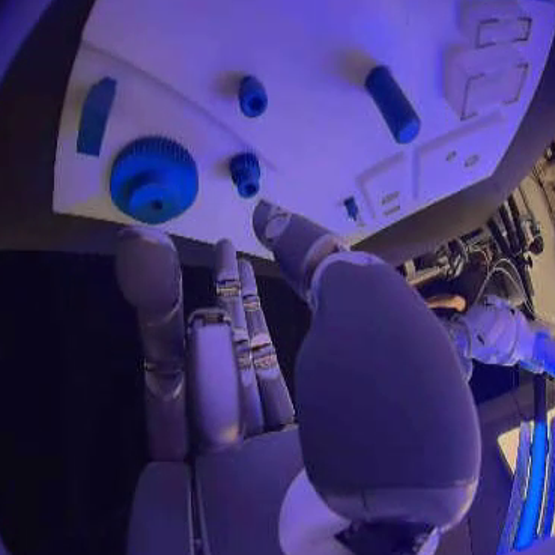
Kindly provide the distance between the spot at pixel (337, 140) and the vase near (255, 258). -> Vase not visible.
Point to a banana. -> Not in frame.
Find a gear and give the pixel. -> (152, 179)
